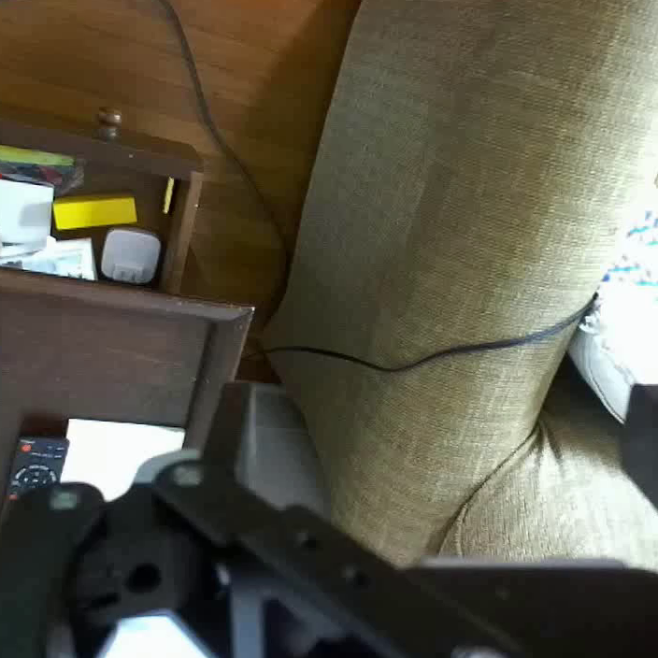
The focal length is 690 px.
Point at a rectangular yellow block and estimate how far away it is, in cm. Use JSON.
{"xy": [94, 210], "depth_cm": 71.5}
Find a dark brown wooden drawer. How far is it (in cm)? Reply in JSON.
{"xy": [2, 116], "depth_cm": 63.2}
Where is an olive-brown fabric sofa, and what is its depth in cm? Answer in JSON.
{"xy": [450, 227], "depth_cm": 81.3}
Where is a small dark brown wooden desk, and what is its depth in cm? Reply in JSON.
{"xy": [104, 360], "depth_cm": 70.4}
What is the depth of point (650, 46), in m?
0.673
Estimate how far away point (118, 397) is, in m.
0.728
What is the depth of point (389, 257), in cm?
97.4
